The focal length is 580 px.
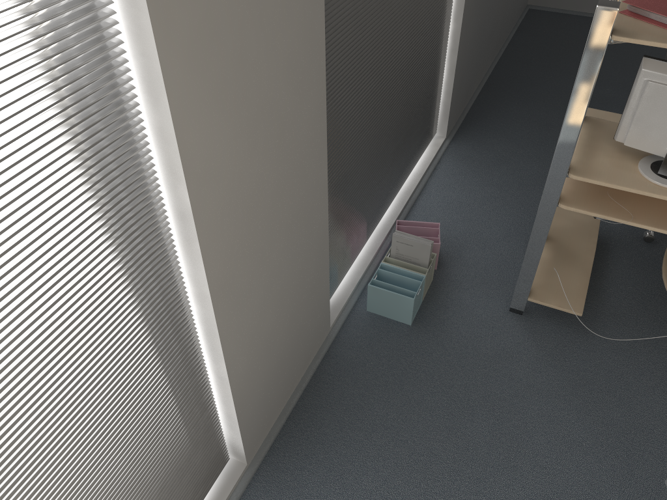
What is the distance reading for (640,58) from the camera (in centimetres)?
534

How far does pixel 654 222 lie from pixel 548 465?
43.6 inches

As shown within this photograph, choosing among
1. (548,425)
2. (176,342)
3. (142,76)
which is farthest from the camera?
(548,425)

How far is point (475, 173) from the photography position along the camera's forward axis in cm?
398

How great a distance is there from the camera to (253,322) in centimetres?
202

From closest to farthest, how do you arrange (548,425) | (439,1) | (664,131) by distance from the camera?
(664,131) → (548,425) → (439,1)

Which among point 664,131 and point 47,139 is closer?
point 47,139

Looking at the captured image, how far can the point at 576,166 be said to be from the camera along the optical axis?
245cm

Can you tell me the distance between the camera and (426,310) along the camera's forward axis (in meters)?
3.04

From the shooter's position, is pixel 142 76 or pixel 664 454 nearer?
pixel 142 76

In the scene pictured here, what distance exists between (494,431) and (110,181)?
77.4 inches

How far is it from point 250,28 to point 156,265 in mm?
664

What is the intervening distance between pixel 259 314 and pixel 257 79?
2.74ft

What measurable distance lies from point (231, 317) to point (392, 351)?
1.20m

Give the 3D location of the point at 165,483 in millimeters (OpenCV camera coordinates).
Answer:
(-551, 765, 1891)

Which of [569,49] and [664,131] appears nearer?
[664,131]

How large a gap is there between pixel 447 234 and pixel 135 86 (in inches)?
98.5

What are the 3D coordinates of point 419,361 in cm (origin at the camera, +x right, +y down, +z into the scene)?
(41, 54, 280)

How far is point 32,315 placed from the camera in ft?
3.88

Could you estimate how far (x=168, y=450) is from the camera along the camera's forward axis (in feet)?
6.07

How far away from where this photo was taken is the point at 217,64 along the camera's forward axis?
4.62 feet

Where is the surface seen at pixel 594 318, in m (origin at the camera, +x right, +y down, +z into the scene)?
(1.35, 0.36, 2.99)

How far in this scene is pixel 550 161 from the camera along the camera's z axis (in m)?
4.09
